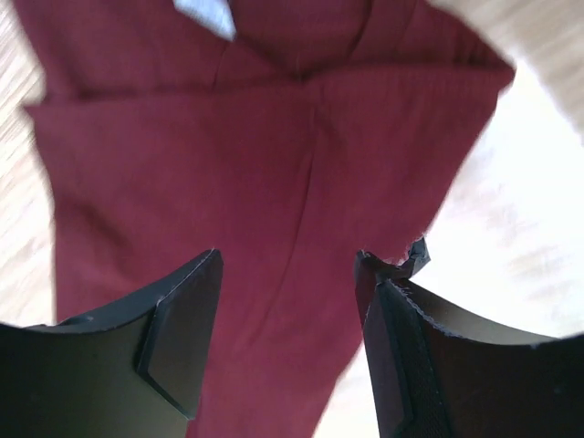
Does the straight-line distance between the gripper's fingertips and the maroon cloth at column 307, row 141 exceed 0.03 m? Answer: yes
Which way, up or down in the image, would the maroon cloth at column 307, row 141 have to slide to end up at the small white neck label at column 212, row 14? Answer: up
Moving the maroon cloth at column 307, row 141 toward the small white neck label at column 212, row 14: is that a move to the left or to the right in this view? Answer: left
Quick check: if the gripper pushes 0.2 m straight ahead, do the fingertips stop short of the small white neck label at column 212, row 14? Answer: no
